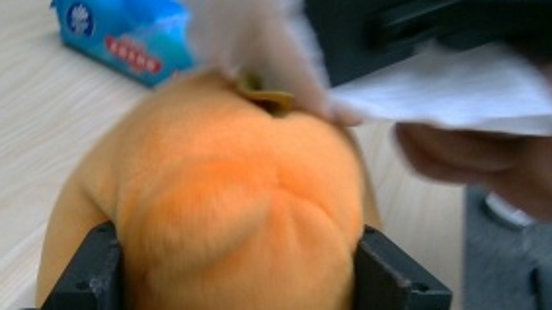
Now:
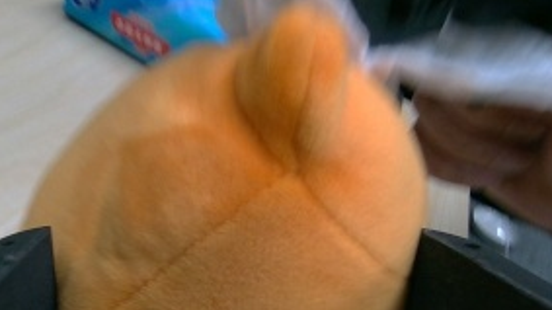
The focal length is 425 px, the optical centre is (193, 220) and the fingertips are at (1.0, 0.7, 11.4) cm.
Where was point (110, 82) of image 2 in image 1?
[109, 102]
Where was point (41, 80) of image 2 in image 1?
[45, 107]
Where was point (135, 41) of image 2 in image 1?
[128, 62]
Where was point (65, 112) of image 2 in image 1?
[69, 134]
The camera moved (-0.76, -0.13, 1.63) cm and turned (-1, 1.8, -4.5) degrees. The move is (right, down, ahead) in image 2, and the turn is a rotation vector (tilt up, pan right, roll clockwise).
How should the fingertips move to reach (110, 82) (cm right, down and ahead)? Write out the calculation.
Match in image 1: (109, 102)
Lens distortion: small
With the camera's turn undone = (109, 102) rotated by (1, -1.8, 4.5) degrees = (105, 86)
Parallax in x = 105 − 110 = -5 px, too small to triangulate
Estimated depth ≈ 31.5 cm
Right of the camera = (x − centre x) × depth / focal length = (110 − 193) × 31.5 / 425 = -6.2 cm
Down from the camera = (y − centre y) × depth / focal length = (82 − 220) × 31.5 / 425 = -10.2 cm
Offset = (right, down, depth) − fingertips = (-6.2, -10.2, 31.5) − (1.0, 0.7, 11.4) = (-7.2, -10.9, 20.1) cm
Would closing now pinch that exact spot? no
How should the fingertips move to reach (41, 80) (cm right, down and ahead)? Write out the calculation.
Match in image 1: (45, 107)
Lens distortion: small
With the camera's turn undone = (45, 107) rotated by (1, -1.8, 4.5) degrees = (39, 86)
Parallax in y = 86 − 80 = 6 px, too small to triangulate
Estimated depth ≈ 29.4 cm
Right of the camera = (x − centre x) × depth / focal length = (41 − 193) × 29.4 / 425 = -10.5 cm
Down from the camera = (y − centre y) × depth / focal length = (80 − 220) × 29.4 / 425 = -9.7 cm
Offset = (right, down, depth) − fingertips = (-10.5, -9.7, 29.4) − (1.0, 0.7, 11.4) = (-11.5, -10.4, 18.0) cm
Would closing now pinch that exact spot? no
